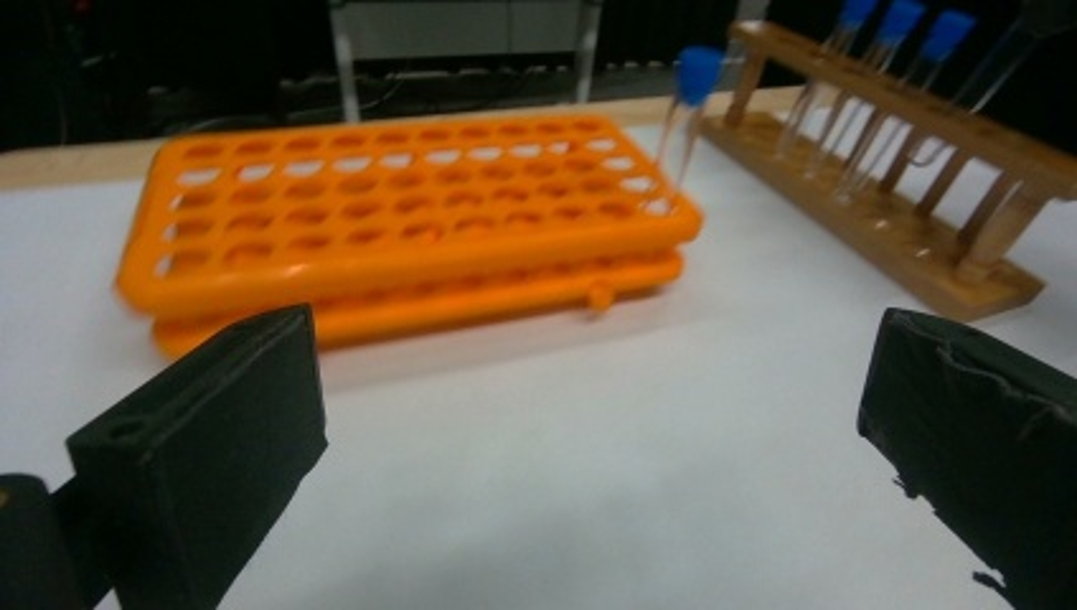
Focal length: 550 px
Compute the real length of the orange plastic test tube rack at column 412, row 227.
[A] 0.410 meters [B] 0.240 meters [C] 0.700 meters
B
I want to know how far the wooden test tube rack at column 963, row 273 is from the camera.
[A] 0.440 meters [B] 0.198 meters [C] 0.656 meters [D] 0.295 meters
D
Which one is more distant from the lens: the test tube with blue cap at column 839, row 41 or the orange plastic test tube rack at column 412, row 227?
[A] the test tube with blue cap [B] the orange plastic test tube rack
A
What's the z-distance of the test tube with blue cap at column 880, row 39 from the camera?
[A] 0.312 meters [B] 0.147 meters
A
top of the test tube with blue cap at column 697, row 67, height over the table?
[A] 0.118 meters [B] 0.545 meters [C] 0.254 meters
A
